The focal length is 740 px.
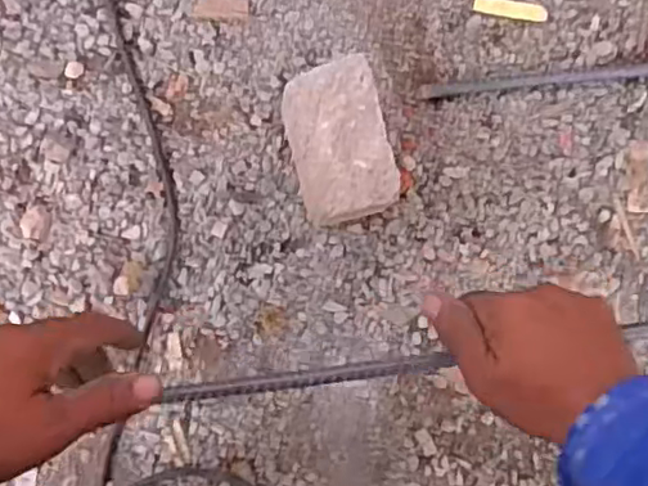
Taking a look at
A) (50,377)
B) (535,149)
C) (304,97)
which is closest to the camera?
(50,377)

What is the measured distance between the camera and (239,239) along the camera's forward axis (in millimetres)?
587

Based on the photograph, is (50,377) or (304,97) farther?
(304,97)

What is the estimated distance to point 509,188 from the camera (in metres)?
0.579

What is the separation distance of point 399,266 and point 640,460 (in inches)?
9.82

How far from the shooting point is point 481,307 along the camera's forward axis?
0.436 meters

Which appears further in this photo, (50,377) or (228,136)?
(228,136)

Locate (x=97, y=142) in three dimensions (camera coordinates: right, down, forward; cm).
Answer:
(-18.0, -8.1, 58.6)

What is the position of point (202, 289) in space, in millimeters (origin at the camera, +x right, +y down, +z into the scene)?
(-94, 35, 584)

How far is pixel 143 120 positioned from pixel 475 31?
0.280 m

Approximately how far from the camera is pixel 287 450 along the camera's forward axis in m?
0.572

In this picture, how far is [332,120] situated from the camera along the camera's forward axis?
0.506 m

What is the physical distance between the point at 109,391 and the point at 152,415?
0.647 feet

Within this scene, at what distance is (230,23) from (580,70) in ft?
0.947

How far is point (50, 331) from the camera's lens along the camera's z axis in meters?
0.390

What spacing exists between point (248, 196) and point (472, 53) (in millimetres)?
217

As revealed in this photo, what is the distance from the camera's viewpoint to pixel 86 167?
0.585m

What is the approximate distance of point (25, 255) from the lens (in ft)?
1.901

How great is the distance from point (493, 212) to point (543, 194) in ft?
0.134

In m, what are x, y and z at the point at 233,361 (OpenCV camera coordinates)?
(-0.070, 0.091, 0.582)

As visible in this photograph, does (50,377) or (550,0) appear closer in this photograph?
(50,377)

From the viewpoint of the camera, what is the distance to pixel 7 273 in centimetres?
57.8

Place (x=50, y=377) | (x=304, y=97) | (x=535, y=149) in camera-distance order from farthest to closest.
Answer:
(x=535, y=149) → (x=304, y=97) → (x=50, y=377)
